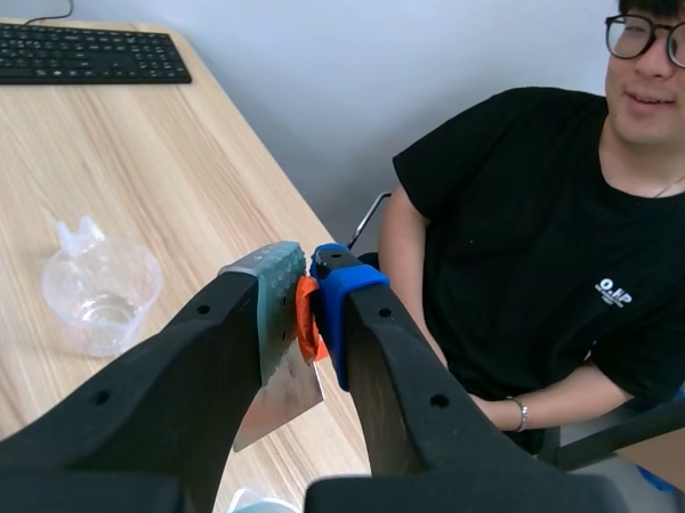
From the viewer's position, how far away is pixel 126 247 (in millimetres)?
418

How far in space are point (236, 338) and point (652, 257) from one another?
2.192ft

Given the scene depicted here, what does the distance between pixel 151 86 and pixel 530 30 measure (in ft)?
2.093

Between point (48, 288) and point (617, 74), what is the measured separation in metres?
0.603

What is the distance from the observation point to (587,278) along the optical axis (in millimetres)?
630

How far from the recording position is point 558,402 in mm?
705

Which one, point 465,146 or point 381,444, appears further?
point 465,146

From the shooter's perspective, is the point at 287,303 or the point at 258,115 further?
the point at 258,115

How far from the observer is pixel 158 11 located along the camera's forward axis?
77.8 cm

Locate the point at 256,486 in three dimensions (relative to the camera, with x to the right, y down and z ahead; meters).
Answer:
(-0.080, 0.214, 0.416)

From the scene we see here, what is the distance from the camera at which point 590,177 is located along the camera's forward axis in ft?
1.968

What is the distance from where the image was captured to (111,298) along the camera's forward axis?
1.525 ft

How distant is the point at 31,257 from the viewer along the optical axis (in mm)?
463

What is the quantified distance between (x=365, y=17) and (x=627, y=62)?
44.8cm

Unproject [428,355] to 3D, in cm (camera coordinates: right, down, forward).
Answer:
(1.5, 1.7, 7.6)

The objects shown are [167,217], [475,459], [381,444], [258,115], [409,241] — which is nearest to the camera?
[475,459]

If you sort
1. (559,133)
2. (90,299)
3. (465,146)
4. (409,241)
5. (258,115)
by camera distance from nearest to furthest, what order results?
1. (90,299)
2. (559,133)
3. (465,146)
4. (409,241)
5. (258,115)

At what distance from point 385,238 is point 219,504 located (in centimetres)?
49.3

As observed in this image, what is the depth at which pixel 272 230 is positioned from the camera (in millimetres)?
608

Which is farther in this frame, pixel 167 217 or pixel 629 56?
pixel 167 217

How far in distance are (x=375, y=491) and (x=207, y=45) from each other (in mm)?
909

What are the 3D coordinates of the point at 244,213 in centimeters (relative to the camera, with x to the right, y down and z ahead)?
(-13.2, -5.8, 60.8)

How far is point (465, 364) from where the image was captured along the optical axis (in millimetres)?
719
